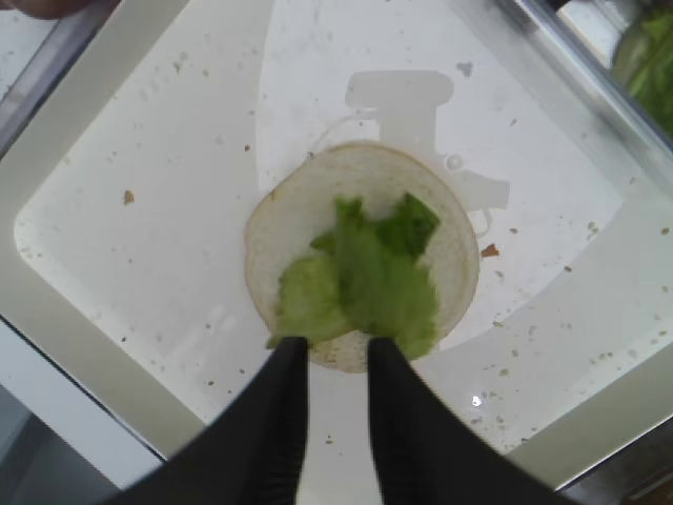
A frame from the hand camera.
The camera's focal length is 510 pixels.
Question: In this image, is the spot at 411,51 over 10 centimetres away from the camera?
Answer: yes

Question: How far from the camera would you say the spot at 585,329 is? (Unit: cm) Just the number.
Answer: 21.8

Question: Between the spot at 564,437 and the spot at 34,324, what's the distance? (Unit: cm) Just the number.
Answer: 23.7

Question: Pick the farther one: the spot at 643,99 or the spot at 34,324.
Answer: spot at 34,324

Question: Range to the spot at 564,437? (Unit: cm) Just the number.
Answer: 22.5

